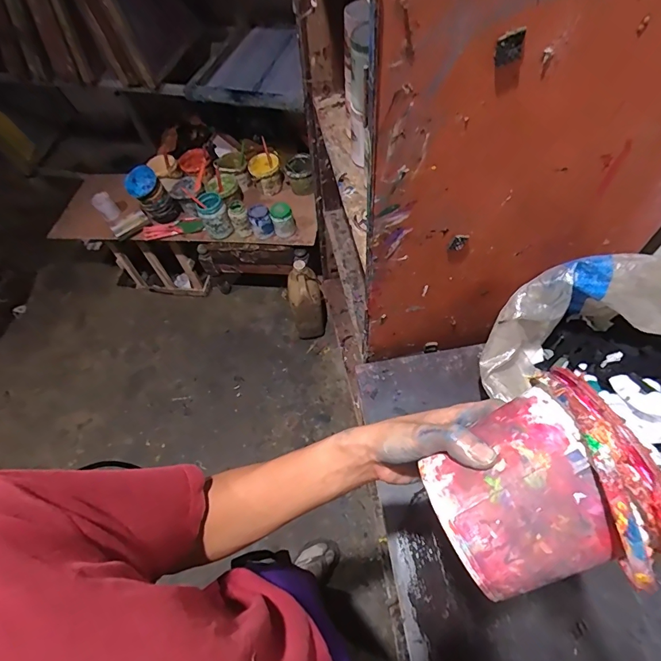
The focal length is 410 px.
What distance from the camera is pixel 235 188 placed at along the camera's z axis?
5.699ft

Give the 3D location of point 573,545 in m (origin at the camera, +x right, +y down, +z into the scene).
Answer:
(0.145, 0.129, 0.244)

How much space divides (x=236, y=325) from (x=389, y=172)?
1.55 metres

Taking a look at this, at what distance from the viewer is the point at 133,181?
5.896 feet

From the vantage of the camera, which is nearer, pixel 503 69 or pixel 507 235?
pixel 503 69

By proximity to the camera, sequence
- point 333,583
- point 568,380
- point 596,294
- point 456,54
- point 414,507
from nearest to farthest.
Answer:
point 568,380, point 456,54, point 596,294, point 414,507, point 333,583

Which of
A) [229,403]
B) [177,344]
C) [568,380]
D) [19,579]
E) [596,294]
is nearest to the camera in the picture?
[19,579]

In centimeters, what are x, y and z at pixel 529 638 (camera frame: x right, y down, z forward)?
(28.3, 43.8, 57.9)

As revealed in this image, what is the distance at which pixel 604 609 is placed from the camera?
0.59 meters

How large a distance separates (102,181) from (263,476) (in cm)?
233.2

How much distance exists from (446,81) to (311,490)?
424mm

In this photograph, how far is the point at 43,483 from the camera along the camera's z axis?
246mm

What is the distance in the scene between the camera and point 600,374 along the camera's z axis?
69.4 cm

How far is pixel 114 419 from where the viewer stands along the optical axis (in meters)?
1.77

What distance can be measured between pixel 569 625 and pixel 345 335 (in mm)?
1266

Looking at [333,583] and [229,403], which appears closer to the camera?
[333,583]

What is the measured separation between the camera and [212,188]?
1.74 metres

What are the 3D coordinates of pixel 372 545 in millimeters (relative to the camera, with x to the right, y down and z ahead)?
(142, 722, 1369)

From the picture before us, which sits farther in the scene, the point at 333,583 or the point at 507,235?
the point at 333,583

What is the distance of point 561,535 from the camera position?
244mm

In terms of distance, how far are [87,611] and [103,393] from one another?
1859 millimetres

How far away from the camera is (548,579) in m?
0.26

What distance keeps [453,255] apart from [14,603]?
2.018 ft
